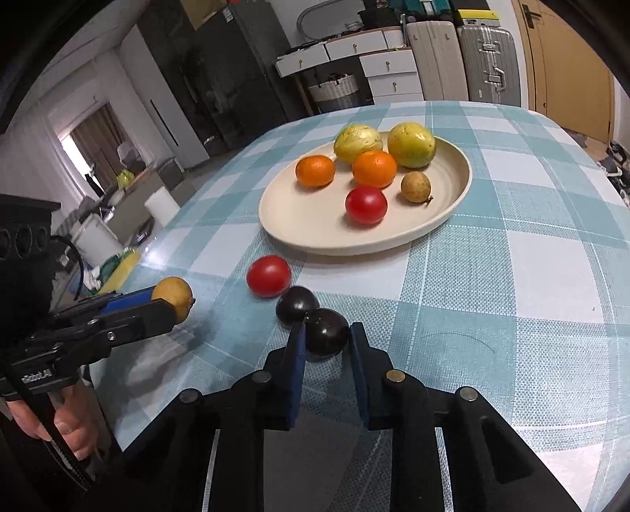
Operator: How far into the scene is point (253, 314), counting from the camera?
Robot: 15.7 cm
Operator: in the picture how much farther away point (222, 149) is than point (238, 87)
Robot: 76.9 cm
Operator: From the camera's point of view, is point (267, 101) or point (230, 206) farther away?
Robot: point (267, 101)
